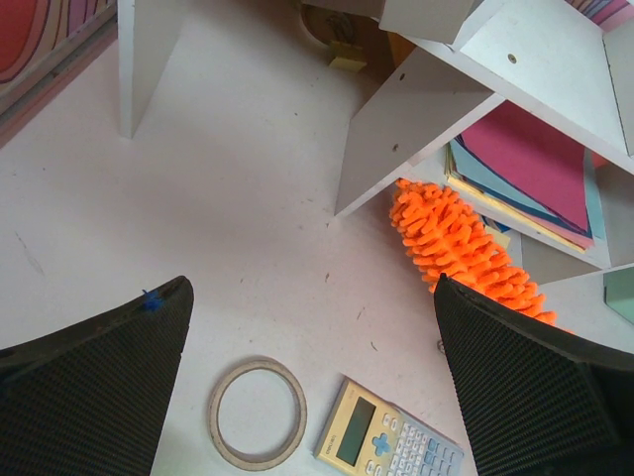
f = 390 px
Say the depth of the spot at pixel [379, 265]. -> The spot at pixel [379, 265] lies at roughly 47 centimeters from the camera.
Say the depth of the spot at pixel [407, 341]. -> The spot at pixel [407, 341] lies at roughly 45 centimeters from the camera.
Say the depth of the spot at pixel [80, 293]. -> The spot at pixel [80, 293] lies at roughly 33 centimeters from the camera.
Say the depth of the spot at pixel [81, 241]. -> The spot at pixel [81, 241] lies at roughly 34 centimeters from the camera.
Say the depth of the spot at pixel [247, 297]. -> The spot at pixel [247, 297] lies at roughly 39 centimeters from the camera.
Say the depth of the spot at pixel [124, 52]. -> The spot at pixel [124, 52] lies at roughly 28 centimeters from the camera.
